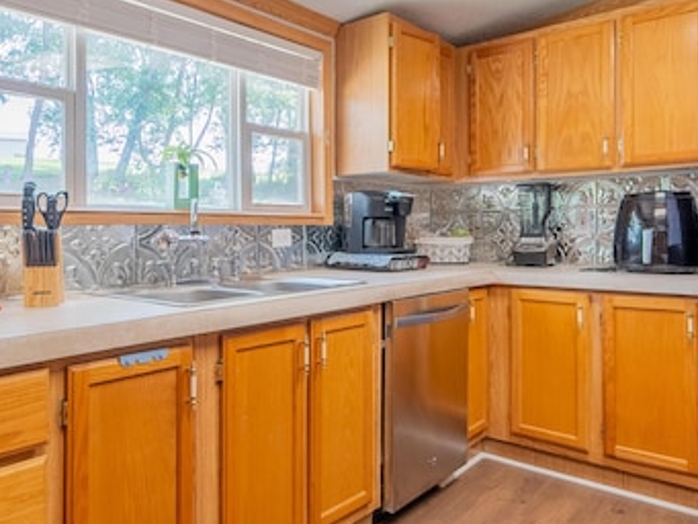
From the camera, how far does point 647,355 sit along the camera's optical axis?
2653mm

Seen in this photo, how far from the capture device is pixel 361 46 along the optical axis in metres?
2.94

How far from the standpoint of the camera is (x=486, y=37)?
3.58 metres

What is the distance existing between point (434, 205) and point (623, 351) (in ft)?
4.75

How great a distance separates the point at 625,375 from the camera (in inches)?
107

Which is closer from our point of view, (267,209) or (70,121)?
(70,121)

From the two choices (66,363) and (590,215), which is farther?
(590,215)

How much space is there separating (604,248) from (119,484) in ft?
9.03

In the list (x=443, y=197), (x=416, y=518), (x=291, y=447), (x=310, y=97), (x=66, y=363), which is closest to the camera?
(x=66, y=363)

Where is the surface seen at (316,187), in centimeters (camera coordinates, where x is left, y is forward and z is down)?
(17, 294, -37)

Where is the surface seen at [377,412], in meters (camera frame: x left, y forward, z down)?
(-0.09, 2.27, 0.55)

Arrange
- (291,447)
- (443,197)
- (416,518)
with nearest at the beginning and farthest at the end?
(291,447)
(416,518)
(443,197)

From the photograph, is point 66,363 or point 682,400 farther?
point 682,400

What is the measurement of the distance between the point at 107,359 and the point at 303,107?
191 centimetres

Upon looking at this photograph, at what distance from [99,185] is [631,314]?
2177mm

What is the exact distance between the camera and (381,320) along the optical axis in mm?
2261

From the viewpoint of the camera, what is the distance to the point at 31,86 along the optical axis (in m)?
1.79

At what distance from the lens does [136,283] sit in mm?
2065

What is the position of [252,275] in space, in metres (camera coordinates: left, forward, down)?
(0.42, 2.56, 0.06)

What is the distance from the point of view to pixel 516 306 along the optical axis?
298cm

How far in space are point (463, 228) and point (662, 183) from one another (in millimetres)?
1032

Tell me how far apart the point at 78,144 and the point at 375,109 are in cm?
145

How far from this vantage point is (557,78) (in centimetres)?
313
